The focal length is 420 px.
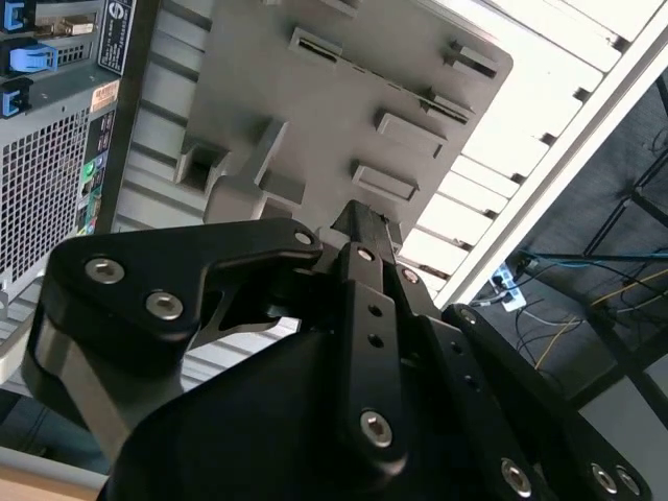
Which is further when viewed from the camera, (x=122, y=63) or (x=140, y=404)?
(x=122, y=63)

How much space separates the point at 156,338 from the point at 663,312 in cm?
184.6

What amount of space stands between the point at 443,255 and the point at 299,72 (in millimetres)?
217

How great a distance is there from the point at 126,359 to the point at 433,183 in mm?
326

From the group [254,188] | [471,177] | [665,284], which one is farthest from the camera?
[665,284]

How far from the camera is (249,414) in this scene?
2.57 inches

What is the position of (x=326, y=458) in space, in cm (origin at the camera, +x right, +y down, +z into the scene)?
(-0.1, 3.2, 6.3)

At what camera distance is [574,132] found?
340 millimetres

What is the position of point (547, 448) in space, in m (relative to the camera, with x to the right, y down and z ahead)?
(0.047, 0.044, 0.090)

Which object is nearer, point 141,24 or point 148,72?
point 141,24

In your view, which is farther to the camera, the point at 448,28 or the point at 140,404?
the point at 448,28

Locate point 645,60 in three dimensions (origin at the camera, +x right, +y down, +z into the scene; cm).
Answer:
(23.7, -14.2, 31.0)

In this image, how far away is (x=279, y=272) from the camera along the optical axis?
0.358ft

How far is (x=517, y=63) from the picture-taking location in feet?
1.034

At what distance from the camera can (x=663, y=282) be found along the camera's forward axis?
54.30 inches

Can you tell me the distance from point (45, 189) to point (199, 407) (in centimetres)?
27.5

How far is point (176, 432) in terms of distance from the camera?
0.057m

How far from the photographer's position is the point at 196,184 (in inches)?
13.19

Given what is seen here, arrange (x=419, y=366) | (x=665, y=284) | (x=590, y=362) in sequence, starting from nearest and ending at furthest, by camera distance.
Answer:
(x=419, y=366) → (x=665, y=284) → (x=590, y=362)

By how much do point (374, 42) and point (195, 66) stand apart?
0.458ft

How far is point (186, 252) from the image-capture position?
89 mm

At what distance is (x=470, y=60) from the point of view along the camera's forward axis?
0.957ft

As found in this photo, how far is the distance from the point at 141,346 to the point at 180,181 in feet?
0.934
